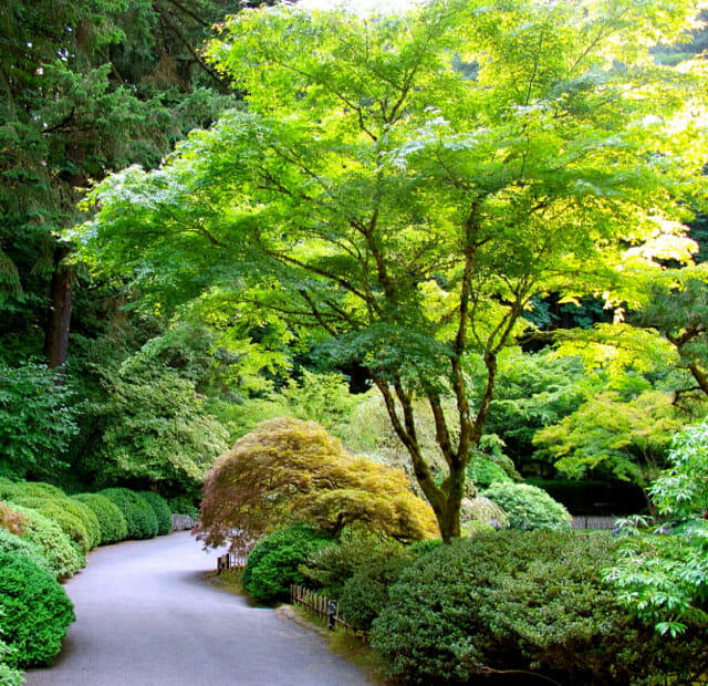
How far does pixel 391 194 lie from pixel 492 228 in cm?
112

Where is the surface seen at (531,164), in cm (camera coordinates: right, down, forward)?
(162, -163, 574)

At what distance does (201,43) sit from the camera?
18.4m

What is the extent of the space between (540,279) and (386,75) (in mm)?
2841

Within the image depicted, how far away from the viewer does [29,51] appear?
14.0 m

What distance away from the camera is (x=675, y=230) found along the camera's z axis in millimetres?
8031

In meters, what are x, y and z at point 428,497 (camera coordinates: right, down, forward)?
(0.93, 1.92, 7.80)

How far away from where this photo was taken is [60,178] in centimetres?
1499

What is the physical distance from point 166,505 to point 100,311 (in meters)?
6.11

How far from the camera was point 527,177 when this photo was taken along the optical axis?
5.75m

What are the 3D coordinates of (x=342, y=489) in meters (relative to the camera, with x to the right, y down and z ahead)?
(-0.17, 2.11, 9.06)

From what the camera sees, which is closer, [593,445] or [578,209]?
[578,209]

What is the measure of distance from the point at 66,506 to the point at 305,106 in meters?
9.17

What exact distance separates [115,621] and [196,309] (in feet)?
12.8

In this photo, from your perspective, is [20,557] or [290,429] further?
[290,429]

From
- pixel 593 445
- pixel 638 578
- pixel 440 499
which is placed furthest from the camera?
pixel 593 445

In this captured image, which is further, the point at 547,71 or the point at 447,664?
the point at 547,71

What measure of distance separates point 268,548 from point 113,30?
12.3 meters

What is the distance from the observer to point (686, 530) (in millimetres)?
4098

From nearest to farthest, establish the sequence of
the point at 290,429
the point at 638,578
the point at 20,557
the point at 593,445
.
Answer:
the point at 638,578
the point at 20,557
the point at 290,429
the point at 593,445

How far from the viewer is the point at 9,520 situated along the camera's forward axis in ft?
24.7

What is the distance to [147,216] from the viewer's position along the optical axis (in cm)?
643

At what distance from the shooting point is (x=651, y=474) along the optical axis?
1828cm
